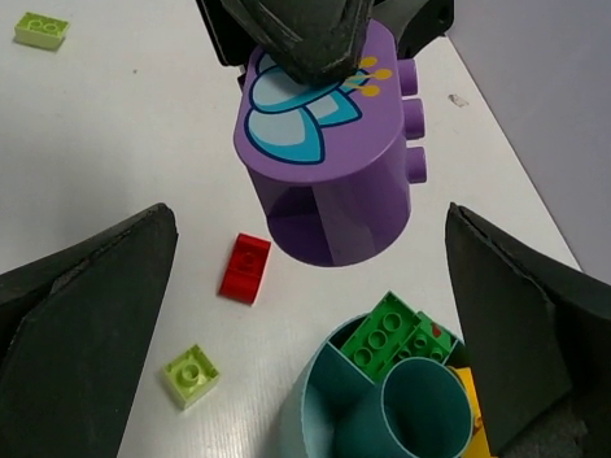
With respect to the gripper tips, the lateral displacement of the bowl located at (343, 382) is 0.6 inches to the right.
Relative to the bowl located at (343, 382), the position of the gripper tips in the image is higher.
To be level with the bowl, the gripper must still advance 0.9 inches.
